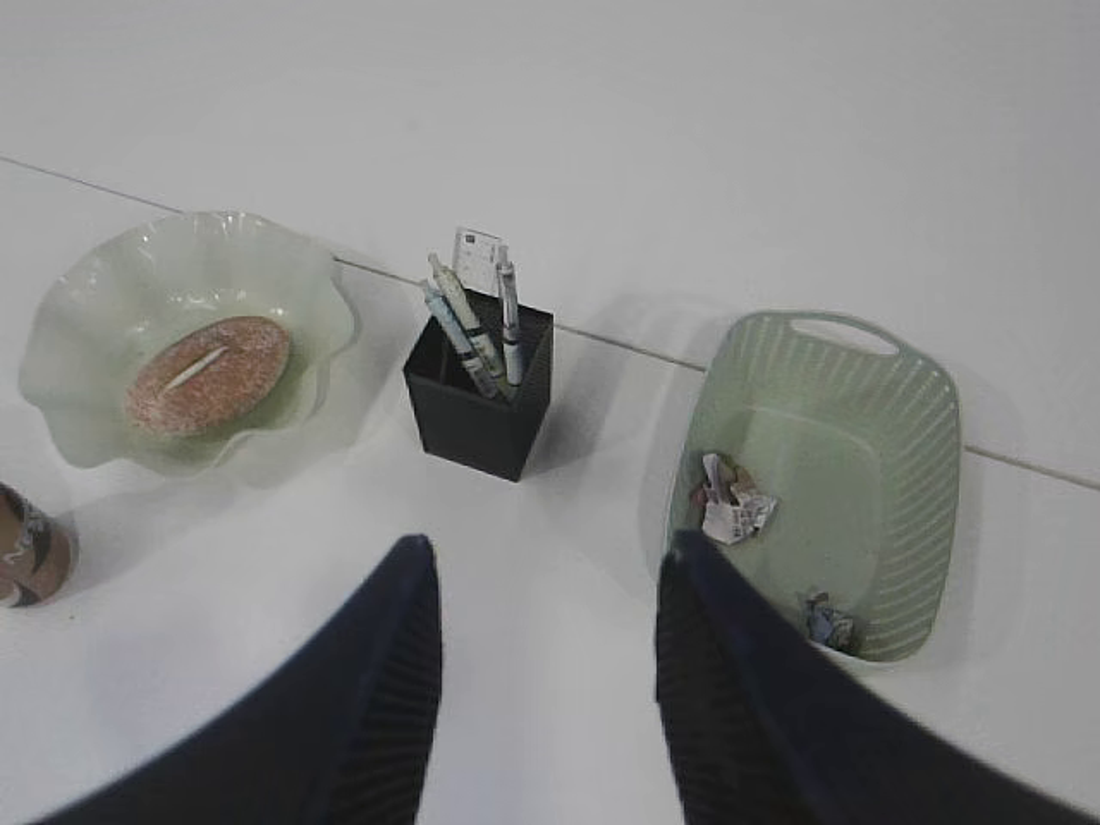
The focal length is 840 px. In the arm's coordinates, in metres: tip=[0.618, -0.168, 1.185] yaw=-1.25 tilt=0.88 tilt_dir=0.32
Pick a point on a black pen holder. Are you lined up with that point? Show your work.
Black pen holder: at (478, 399)
Where the gripper would land if lowered straight down: (535, 733)
Error right in the picture ~ -0.033 m
Error up in the picture ~ 0.176 m
Picture right, in the arm's axes = (cos(yaw), sin(yaw)) = (cos(-1.25), sin(-1.25)) = (0.315, -0.949)
Picture up, in the arm's axes = (-sin(yaw), cos(yaw)) = (0.949, 0.315)
Move = error right * picture right + error up * picture up = -0.033 * (0.315, -0.949) + 0.176 * (0.949, 0.315) = (0.157, 0.087) m
Target = tip + move = (0.618, -0.168) + (0.157, 0.087) = (0.775, -0.081) m
Distance to move = sqrt(0.157**2 + 0.087**2) = 0.179 m
Lined up (within 0.02 m)? 0.179 >= 0.02, so no
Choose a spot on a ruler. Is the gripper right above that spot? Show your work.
Ruler: at (475, 262)
Where the gripper would land if lowered straight down: (535, 733)
Error right in the picture ~ -0.036 m
Error up in the picture ~ 0.265 m
Picture right, in the arm's axes = (cos(yaw), sin(yaw)) = (cos(-1.25), sin(-1.25)) = (0.315, -0.949)
Picture up, in the arm's axes = (-sin(yaw), cos(yaw)) = (0.949, 0.315)
Move = error right * picture right + error up * picture up = -0.036 * (0.315, -0.949) + 0.265 * (0.949, 0.315) = (0.240, 0.118) m
Target = tip + move = (0.618, -0.168) + (0.240, 0.118) = (0.858, -0.050) m
Distance to move = sqrt(0.240**2 + 0.118**2) = 0.267 m
Lined up (within 0.02 m)? 0.267 >= 0.02, so no
